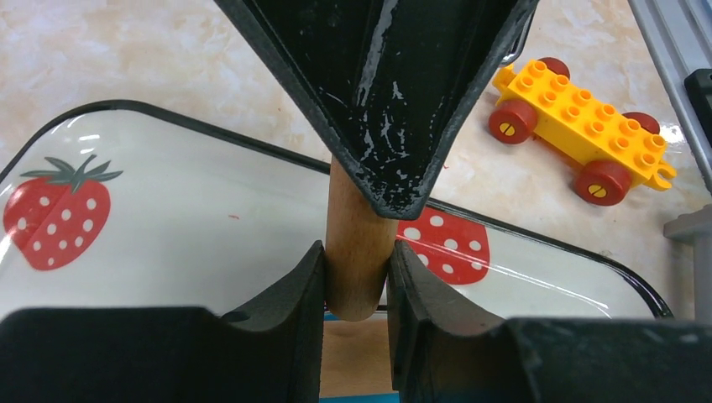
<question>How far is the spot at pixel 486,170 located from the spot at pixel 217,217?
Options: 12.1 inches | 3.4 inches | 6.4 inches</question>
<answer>6.4 inches</answer>
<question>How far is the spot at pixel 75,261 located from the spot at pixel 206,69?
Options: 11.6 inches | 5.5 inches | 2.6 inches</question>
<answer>5.5 inches</answer>
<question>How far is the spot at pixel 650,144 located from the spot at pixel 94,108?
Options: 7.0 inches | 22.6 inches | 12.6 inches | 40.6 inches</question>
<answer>12.6 inches</answer>
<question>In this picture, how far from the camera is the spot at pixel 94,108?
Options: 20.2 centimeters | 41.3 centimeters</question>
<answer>20.2 centimeters</answer>
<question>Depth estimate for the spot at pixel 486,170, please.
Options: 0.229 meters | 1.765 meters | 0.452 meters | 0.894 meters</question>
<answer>0.229 meters</answer>
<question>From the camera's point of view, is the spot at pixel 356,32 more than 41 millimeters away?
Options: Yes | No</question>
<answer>Yes</answer>
